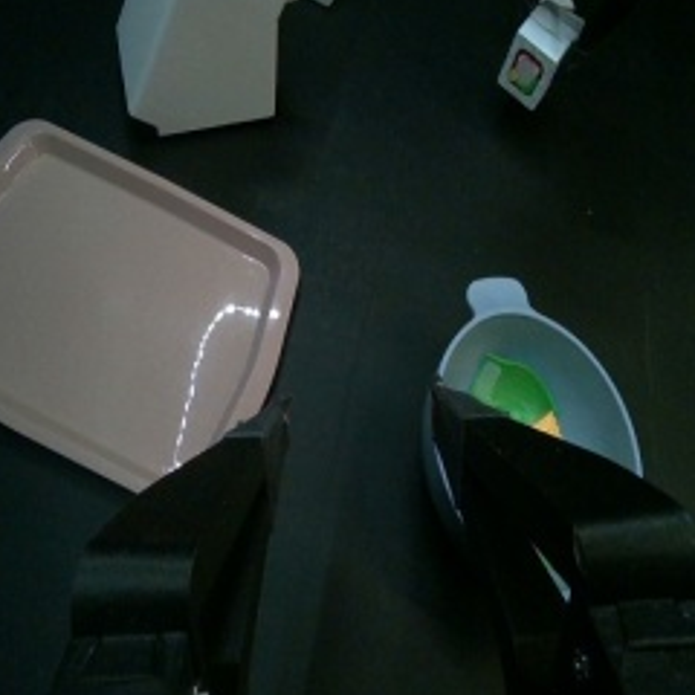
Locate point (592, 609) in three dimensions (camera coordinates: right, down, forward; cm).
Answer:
(3.2, 2.6, 5.9)

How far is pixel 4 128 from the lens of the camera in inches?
12.27

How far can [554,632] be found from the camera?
3.12 inches

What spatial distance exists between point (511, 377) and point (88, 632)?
0.250m

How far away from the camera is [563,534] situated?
0.063 meters

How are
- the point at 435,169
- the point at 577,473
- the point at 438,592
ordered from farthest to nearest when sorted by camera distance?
the point at 435,169 → the point at 438,592 → the point at 577,473

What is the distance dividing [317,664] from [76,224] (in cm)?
25.1

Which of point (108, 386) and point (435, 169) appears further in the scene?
point (435, 169)

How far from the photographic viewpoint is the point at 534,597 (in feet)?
0.280

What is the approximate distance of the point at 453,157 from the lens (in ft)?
1.236

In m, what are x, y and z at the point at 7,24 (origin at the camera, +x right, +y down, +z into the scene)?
(-0.263, -0.187, 0.342)

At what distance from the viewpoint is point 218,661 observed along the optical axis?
78 millimetres

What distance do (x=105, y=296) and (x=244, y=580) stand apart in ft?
0.778

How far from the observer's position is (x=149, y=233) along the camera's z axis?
29.7 centimetres

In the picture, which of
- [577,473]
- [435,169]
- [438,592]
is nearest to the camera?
[577,473]

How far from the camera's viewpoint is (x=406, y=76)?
1.319 feet

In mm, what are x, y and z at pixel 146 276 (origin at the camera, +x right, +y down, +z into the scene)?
(-129, -34, 287)

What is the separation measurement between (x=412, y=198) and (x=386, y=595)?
0.218 metres

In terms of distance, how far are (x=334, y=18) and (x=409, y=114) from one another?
4.12 inches

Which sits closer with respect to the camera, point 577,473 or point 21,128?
point 577,473

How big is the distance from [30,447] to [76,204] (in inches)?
4.85

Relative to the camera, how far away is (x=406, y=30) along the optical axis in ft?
1.391
